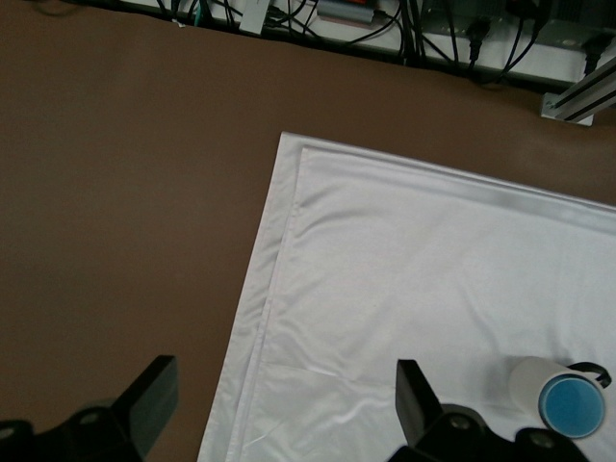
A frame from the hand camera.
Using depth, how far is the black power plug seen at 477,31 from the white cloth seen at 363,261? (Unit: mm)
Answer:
407 mm
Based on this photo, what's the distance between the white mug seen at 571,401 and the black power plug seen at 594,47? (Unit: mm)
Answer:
531 mm
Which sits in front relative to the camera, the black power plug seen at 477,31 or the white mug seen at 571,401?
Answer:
the white mug
